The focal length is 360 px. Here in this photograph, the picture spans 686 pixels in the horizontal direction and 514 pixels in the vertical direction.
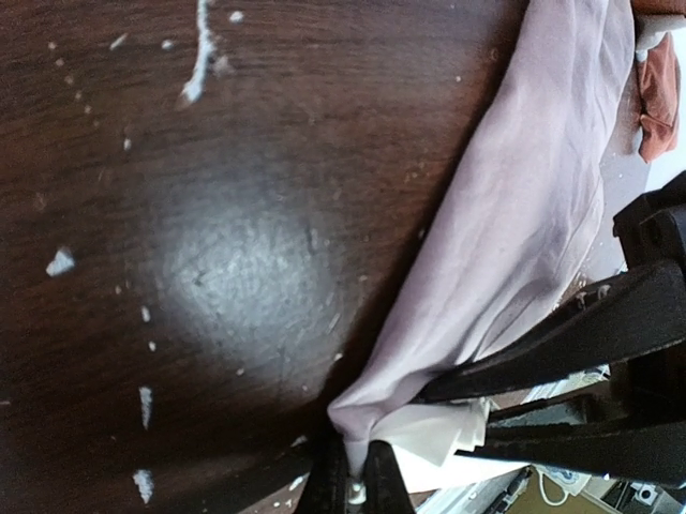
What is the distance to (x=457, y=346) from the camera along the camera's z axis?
103mm

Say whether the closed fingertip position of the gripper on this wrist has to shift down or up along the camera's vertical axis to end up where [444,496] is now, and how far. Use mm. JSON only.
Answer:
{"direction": "down", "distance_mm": 111}

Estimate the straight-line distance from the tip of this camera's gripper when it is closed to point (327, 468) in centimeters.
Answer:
2.1

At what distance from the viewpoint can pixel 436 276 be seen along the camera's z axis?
85mm

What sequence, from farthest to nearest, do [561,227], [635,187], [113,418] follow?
[635,187] > [561,227] > [113,418]

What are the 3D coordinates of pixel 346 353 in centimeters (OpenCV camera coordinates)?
(-0.2, 2.0, 8.3)

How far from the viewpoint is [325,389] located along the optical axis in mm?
83

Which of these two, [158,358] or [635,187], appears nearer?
[158,358]

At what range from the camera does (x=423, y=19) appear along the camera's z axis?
6.1cm

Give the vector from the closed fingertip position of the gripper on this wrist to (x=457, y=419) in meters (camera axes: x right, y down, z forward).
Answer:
(0.030, -0.008, 0.003)

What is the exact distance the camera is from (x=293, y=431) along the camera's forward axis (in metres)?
0.081

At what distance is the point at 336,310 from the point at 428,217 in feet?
0.102

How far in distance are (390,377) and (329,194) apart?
0.164 ft

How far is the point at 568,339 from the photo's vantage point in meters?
0.078

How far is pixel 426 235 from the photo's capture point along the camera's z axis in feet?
0.282

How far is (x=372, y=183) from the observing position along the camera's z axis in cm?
6.9

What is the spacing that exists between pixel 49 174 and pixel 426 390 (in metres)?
0.101

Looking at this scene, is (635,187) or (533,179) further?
(635,187)

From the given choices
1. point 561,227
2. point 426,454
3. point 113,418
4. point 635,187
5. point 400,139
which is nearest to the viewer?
point 113,418

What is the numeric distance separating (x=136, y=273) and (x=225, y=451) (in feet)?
0.150

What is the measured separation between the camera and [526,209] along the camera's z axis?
104mm

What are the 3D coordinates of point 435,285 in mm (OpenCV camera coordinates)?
(20, 4, 85)

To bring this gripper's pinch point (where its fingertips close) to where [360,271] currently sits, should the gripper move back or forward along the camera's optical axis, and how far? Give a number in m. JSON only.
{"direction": "back", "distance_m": 0.018}

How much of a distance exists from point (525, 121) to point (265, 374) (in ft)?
0.309

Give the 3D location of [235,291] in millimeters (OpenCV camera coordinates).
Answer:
(-20, 4, 58)

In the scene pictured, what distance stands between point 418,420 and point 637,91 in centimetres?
34.0
